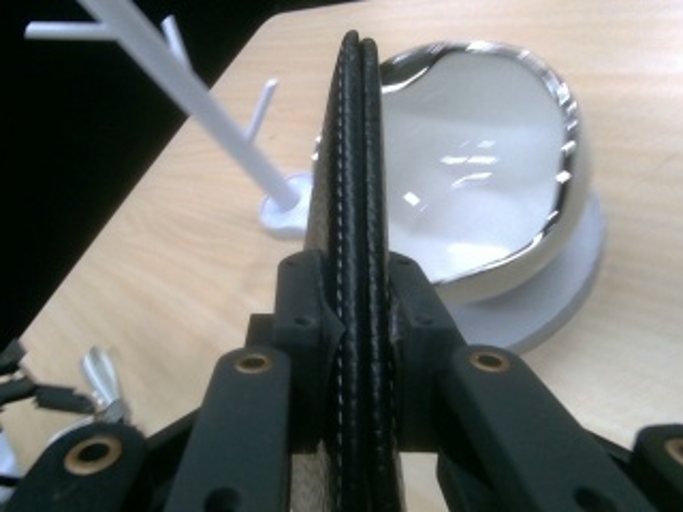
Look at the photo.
Given the point at column 645, row 208 and the point at column 485, row 419, return the one closer to the camera. Answer in a sentence.

The closer one is the point at column 485, row 419.

Find the distance between the point at column 620, row 380 and the camera. Use mm. A rough figure will do. Tell me briefly.

230 mm from the camera.

Can you tell how far the point at column 182, row 395 is from the camera? Use mm. A rough figure will do. Tell me briefly.

Close to 347 mm.

What's the camera depth reading for the point at column 257, row 210? Use mm. A rough figure will do. Answer in a sentence.

The point at column 257, row 210 sits about 424 mm away.

In three-dimensional space, how far apart are the point at column 485, row 419 and the point at column 620, row 380? Use mm. A rough figure will do. Answer in a sentence.

I get 207 mm.

Work out whether the point at column 280, row 408 or the point at column 203, row 389 is the more distant one. Answer in a sentence.

That would be the point at column 203, row 389.

Roughly how far is the point at column 182, row 395 from the point at column 645, row 208 in the actual scene? Use mm. A rough figure will do. Tell me briefly.

~327 mm

